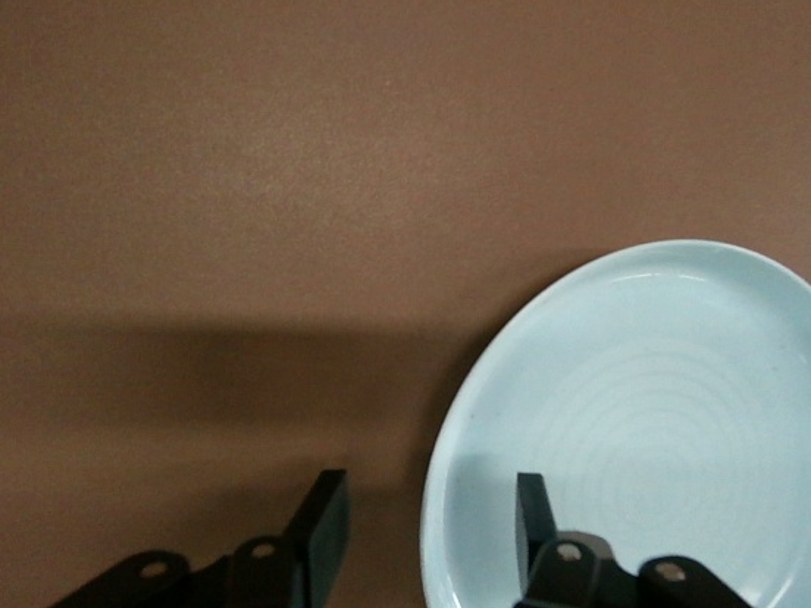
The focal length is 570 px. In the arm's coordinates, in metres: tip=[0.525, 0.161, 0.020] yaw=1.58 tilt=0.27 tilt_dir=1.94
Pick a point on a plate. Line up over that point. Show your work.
Plate: pixel (683, 391)
Spot straight below the gripper: (429, 492)
Error right in the picture ≈ 0.098 m
Error up in the picture ≈ 0.023 m
Picture right, in the arm's axes = (cos(yaw), sin(yaw)) = (cos(1.58), sin(1.58)) = (-0.009, 1.000)
Picture up, in the arm's axes = (-sin(yaw), cos(yaw)) = (-1.000, -0.009)
Move = error right × picture right + error up × picture up = 0.098 × (-0.009, 1.000) + 0.023 × (-1.000, -0.009) = (-0.024, 0.098) m
New position = tip + move = (0.525, 0.161) + (-0.024, 0.098) = (0.501, 0.259) m
Distance to move = √((-0.024)² + 0.098²) = 0.101 m
Already lined up (within 0.02 m)? 0.101 ≥ 0.02, so no
